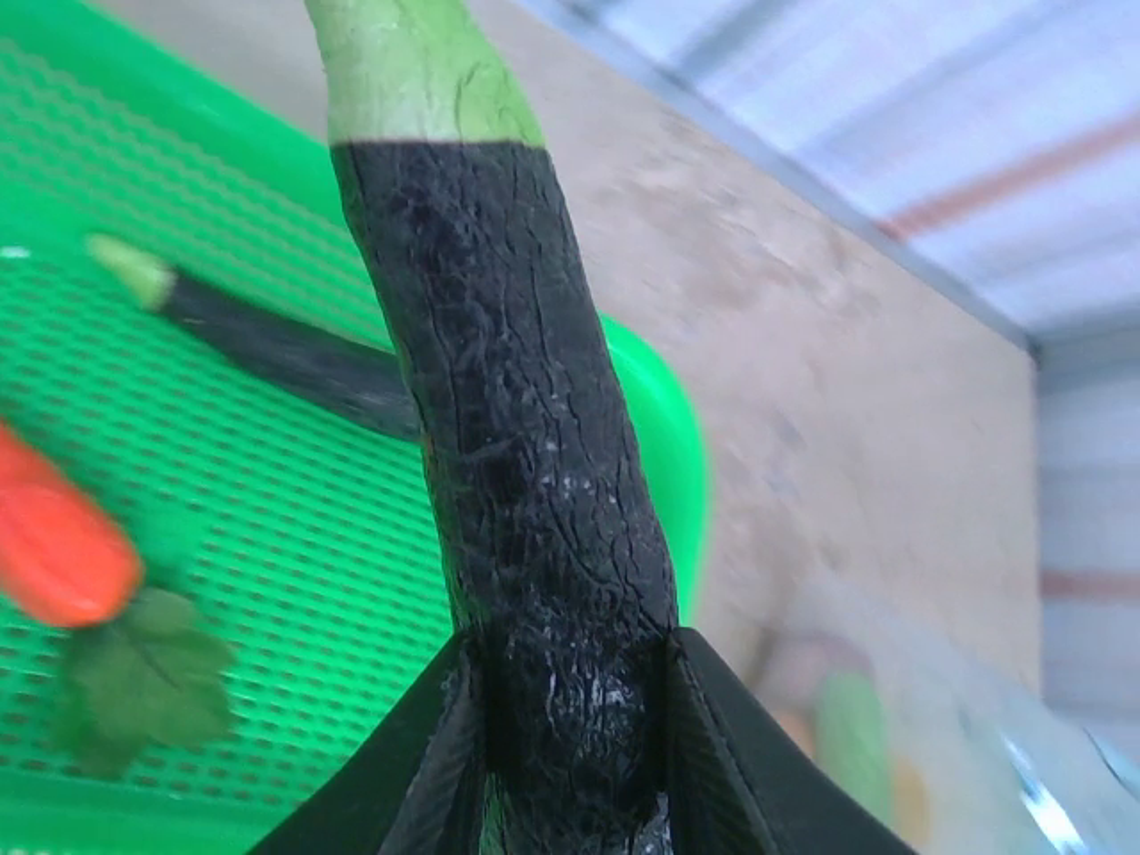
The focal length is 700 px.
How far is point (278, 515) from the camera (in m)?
0.293
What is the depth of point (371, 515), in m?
0.315
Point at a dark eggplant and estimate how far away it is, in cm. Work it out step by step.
Position in the image: (350, 378)
Endpoints: (242, 367), (266, 308)
Apparent span = sqrt((266 - 242)^2 + (367 - 308)^2) = 64 px
True span: about 2.6 cm
Distance = focal length * true span / apparent span = 700 * 2.6 / 64 = 28.4 cm
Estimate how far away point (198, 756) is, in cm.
26.4
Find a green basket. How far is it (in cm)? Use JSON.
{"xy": [282, 515], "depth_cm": 29.4}
